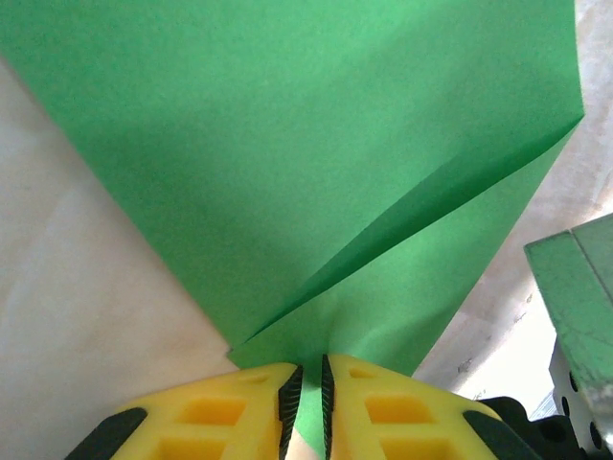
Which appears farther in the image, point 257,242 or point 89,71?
point 257,242

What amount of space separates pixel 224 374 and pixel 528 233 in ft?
0.36

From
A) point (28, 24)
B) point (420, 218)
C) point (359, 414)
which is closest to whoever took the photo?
point (28, 24)

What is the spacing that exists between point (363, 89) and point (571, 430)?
0.365 ft

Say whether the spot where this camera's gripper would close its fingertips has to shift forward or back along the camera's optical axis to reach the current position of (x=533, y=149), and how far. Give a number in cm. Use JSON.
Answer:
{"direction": "forward", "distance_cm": 2.0}

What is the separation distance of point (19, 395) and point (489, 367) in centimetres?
16.7

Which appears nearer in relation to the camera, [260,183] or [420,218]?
[260,183]

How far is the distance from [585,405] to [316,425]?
0.258ft

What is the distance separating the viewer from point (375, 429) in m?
0.06

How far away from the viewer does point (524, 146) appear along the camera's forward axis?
11.0cm

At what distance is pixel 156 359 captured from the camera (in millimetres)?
63

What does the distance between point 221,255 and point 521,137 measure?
9.3cm

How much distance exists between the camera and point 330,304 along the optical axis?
0.09 metres

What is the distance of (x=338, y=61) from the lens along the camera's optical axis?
62 mm

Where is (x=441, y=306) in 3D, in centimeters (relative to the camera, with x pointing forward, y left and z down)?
(11.4, -4.3, 2.2)

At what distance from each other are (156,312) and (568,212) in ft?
0.49

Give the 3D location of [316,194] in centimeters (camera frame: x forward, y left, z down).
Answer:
(7.1, -0.3, -0.7)

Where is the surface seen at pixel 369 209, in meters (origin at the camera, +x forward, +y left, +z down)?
(0.082, -0.015, -0.005)

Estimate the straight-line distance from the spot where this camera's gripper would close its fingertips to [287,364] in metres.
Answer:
0.01

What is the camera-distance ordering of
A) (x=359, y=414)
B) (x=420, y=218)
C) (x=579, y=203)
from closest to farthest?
1. (x=359, y=414)
2. (x=420, y=218)
3. (x=579, y=203)

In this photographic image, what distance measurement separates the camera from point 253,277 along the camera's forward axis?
0.07m

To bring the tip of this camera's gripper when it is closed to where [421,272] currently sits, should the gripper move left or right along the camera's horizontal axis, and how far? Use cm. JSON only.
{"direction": "right", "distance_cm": 3.2}

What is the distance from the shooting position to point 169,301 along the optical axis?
0.06 m

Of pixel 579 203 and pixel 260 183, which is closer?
pixel 260 183

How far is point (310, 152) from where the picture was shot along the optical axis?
0.07m

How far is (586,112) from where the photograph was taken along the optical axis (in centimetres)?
11.4

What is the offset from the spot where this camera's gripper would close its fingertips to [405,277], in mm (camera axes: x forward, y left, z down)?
(5, -27, -23)
